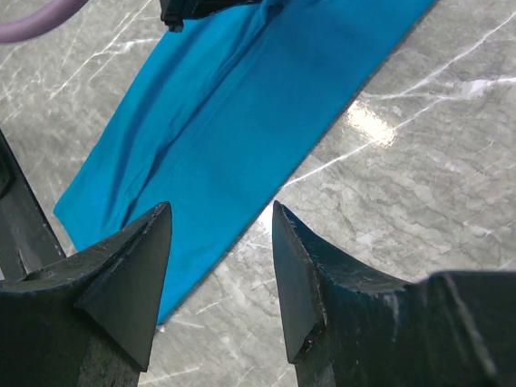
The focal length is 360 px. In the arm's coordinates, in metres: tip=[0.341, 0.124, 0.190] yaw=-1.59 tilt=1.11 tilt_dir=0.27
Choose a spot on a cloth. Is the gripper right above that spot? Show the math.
Cloth: pixel (237, 94)
Where the gripper would land: (333, 218)
Gap right in the picture ~ -0.091 m
Gap up in the picture ~ 0.124 m
Picture right, in the arm's axes = (cos(yaw), sin(yaw)) = (cos(-1.59), sin(-1.59)) = (-0.019, -1.000)
Picture up, in the arm's axes = (-sin(yaw), cos(yaw)) = (1.000, -0.019)
Move = gap right * picture right + gap up * picture up = -0.091 * (-0.019, -1.000) + 0.124 * (1.000, -0.019) = (0.126, 0.089) m
Goal = tip + move = (0.341, 0.124) + (0.126, 0.089) = (0.467, 0.213) m
Distance to move = sqrt(0.126**2 + 0.089**2) = 0.154 m
Lined up (within 0.02 m)? 0.154 >= 0.02, so no
